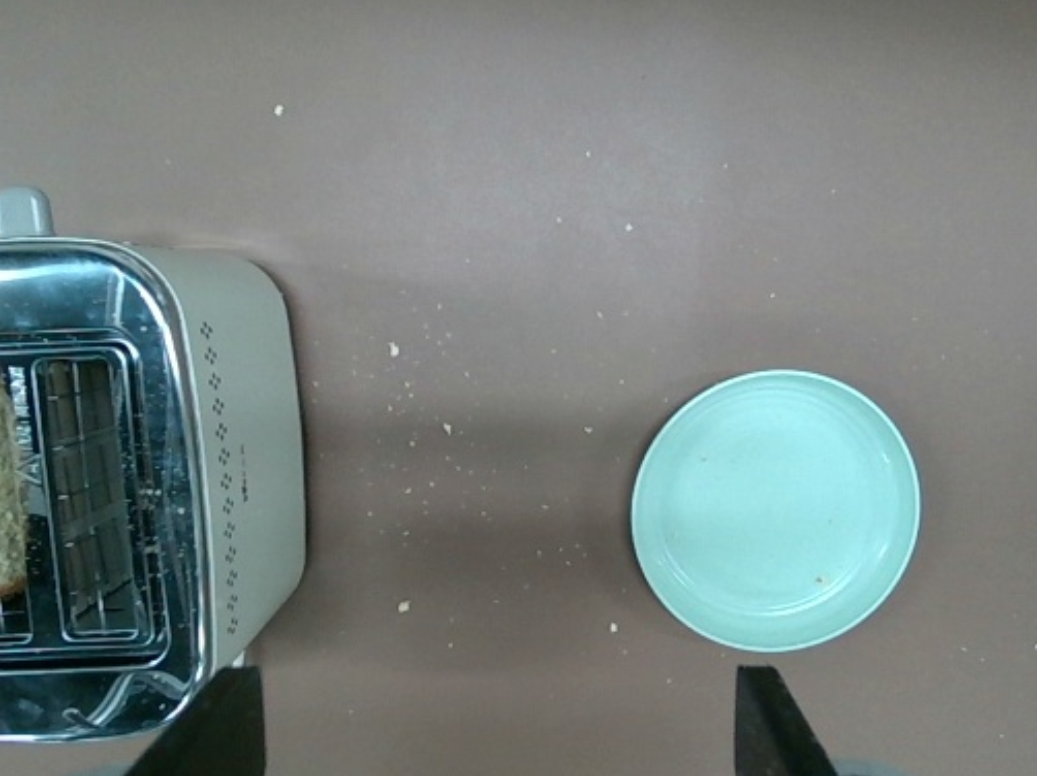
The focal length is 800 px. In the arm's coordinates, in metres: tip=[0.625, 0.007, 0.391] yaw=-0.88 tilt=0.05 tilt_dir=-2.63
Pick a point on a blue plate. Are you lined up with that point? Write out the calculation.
Blue plate: pixel (777, 500)
Going straight down, the gripper lands at: (543, 389)
Offset right in the image ≈ 0.165 m
Offset up in the image ≈ -0.080 m
Image right, in the arm's axes = (cos(yaw), sin(yaw)) = (cos(-0.88), sin(-0.88)) = (0.637, -0.771)
Image up, in the arm's axes = (-sin(yaw), cos(yaw)) = (0.771, 0.637)
Move = offset right × image right + offset up × image up = 0.165 × (0.637, -0.771) + (-0.080) × (0.771, 0.637) = (0.043, -0.178) m
Goal = tip + move = (0.625, 0.007) + (0.043, -0.178) = (0.668, -0.171) m
Distance to move = √(0.043² + (-0.178)²) = 0.183 m
Lined up (within 0.02 m)? 0.183 ≥ 0.02, so no
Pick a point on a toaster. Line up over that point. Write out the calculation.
Toaster: pixel (143, 360)
Going straight down, the gripper lands at: (543, 389)
Offset right in the image ≈ -0.181 m
Offset up in the image ≈ 0.045 m
Image right, in the arm's axes = (cos(yaw), sin(yaw)) = (cos(-0.88), sin(-0.88)) = (0.637, -0.771)
Image up, in the arm's axes = (-sin(yaw), cos(yaw)) = (0.771, 0.637)
Move = offset right × image right + offset up × image up = -0.181 × (0.637, -0.771) + 0.045 × (0.771, 0.637) = (-0.081, 0.168) m
Goal = tip + move = (0.625, 0.007) + (-0.081, 0.168) = (0.544, 0.175) m
Distance to move = √((-0.081)² + 0.168²) = 0.187 m
Lined up before moving (within 0.02 m)? 0.187 ≥ 0.02, so no
